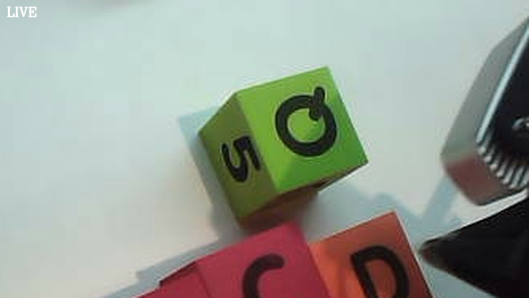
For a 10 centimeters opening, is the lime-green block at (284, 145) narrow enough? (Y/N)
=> Y
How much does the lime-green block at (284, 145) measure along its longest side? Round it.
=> It's about 7 centimeters long.
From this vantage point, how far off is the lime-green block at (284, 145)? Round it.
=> The camera is 32 centimeters from the lime-green block at (284, 145).
